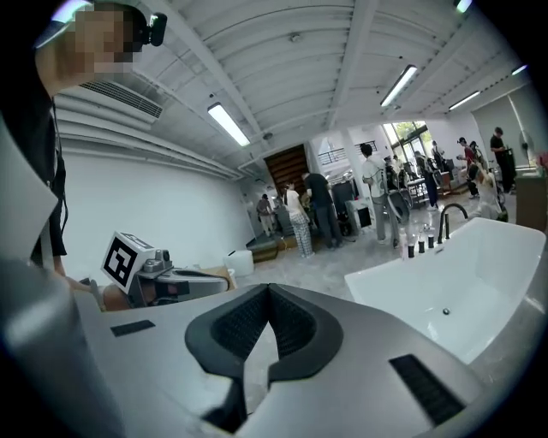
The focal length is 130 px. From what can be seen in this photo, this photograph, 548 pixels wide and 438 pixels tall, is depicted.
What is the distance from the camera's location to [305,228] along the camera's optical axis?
2.45m

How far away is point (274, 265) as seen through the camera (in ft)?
8.61

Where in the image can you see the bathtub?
(467, 281)

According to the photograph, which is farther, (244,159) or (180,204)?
(244,159)

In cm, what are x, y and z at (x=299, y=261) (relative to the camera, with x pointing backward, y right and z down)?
(-246.3, 56.0, 83.3)

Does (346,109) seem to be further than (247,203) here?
No

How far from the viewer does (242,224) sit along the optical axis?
4028 mm

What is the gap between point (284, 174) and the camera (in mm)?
4067

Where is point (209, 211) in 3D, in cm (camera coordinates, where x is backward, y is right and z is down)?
(-269.9, -136.2, -17.1)

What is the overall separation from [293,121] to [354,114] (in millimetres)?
1662

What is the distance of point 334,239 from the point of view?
8.311 ft

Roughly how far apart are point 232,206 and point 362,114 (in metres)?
4.46

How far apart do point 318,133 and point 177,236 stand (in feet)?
12.45

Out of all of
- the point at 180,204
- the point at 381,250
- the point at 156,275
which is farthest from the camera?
the point at 180,204

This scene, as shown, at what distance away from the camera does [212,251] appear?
245.0 centimetres

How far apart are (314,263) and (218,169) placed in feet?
9.54

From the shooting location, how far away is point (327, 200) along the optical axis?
229.9cm

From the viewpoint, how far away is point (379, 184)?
1.47 metres
